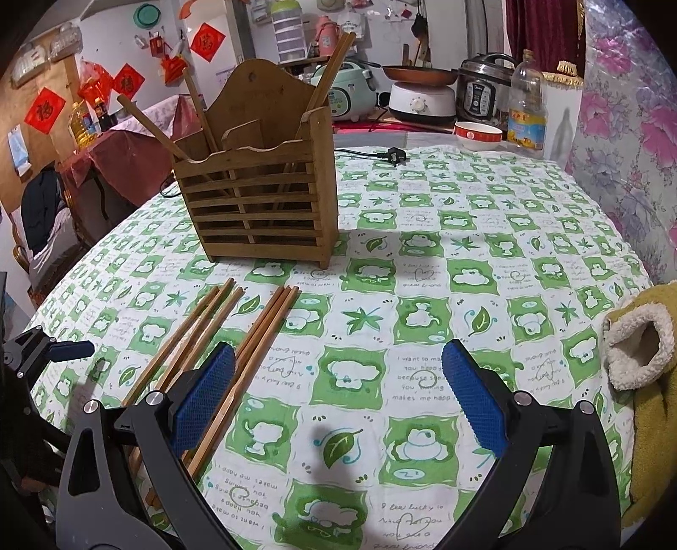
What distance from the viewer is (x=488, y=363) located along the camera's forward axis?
148mm

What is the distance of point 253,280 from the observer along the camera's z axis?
236 mm

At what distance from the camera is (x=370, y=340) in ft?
0.577

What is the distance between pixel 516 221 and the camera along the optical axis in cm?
26.6

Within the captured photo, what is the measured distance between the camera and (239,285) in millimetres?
233

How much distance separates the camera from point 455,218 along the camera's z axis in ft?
0.921

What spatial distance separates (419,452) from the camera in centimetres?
11.4

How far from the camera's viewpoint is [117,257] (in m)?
0.308

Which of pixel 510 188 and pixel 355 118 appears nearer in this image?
pixel 510 188

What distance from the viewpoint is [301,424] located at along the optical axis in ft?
0.445

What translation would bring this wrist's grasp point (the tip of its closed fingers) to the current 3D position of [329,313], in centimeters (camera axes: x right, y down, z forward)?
(-0.8, -0.3, 6.9)

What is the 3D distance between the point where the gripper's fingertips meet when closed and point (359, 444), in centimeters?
6.3

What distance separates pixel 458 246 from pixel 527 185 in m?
0.254

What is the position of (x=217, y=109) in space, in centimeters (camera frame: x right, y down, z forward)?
(-12.5, -16.5, 20.9)

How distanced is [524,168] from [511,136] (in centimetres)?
17.8

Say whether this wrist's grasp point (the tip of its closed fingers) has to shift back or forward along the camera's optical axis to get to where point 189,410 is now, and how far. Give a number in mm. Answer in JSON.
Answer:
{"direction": "back", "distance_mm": 63}

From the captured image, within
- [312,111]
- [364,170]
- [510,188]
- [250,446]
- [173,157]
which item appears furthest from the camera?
[364,170]

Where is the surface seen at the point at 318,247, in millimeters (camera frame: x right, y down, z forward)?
(-18, -20, 227)

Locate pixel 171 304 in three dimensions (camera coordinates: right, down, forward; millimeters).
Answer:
(-169, 34, 221)

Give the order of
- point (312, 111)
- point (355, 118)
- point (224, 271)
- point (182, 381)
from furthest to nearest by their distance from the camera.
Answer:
point (355, 118) > point (224, 271) > point (312, 111) > point (182, 381)

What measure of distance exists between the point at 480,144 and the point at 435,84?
293 mm

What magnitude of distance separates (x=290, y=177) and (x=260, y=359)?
0.137 m

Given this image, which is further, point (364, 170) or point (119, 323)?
point (364, 170)

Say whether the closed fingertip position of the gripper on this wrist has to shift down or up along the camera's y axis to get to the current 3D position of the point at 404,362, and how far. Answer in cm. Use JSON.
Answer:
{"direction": "down", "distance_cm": 2.4}

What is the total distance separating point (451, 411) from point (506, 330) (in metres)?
0.078

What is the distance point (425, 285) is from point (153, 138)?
1.840 metres
